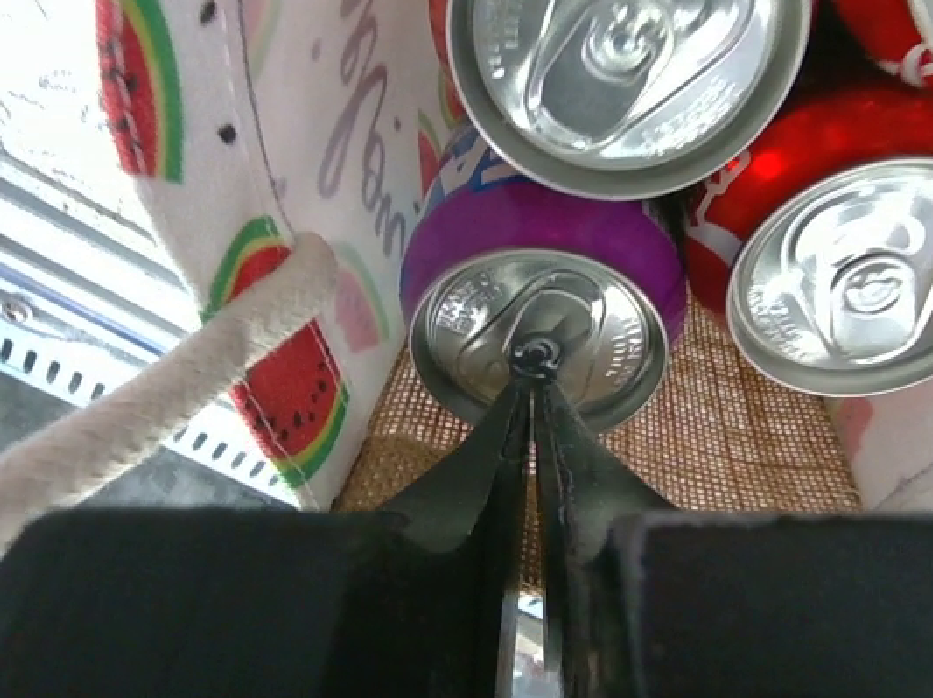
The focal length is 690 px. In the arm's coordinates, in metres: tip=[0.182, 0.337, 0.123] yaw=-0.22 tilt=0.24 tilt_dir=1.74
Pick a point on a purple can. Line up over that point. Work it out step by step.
Purple can: at (512, 259)
Where the gripper would land: (531, 380)
Offset right in the picture ≈ -0.003 m
Offset up in the picture ≈ 0.033 m
Picture right, in the arm's axes = (cos(yaw), sin(yaw)) = (cos(-0.22), sin(-0.22)) = (0.976, -0.218)
Picture up, in the arm's axes = (-sin(yaw), cos(yaw)) = (0.218, 0.976)
Move = offset right * picture right + offset up * picture up = -0.003 * (0.976, -0.218) + 0.033 * (0.218, 0.976) = (0.004, 0.033) m
New position = tip + move = (0.182, 0.337) + (0.004, 0.033) = (0.186, 0.370) m
Distance to move = sqrt(0.004^2 + 0.033^2) = 0.033 m
Lined up already (within 0.02 m)? 0.033 >= 0.02, so no
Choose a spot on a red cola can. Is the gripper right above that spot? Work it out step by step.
Red cola can: at (849, 128)
Where the gripper would land: (531, 380)
Offset right in the picture ≈ 0.054 m
Offset up in the picture ≈ 0.057 m
Picture right, in the arm's axes = (cos(yaw), sin(yaw)) = (cos(-0.22), sin(-0.22)) = (0.976, -0.218)
Picture up, in the arm's axes = (-sin(yaw), cos(yaw)) = (0.218, 0.976)
Move = offset right * picture right + offset up * picture up = 0.054 * (0.976, -0.218) + 0.057 * (0.218, 0.976) = (0.065, 0.044) m
New position = tip + move = (0.182, 0.337) + (0.065, 0.044) = (0.247, 0.381) m
Distance to move = sqrt(0.065^2 + 0.044^2) = 0.078 m
Lined up (within 0.02 m)? 0.078 >= 0.02, so no
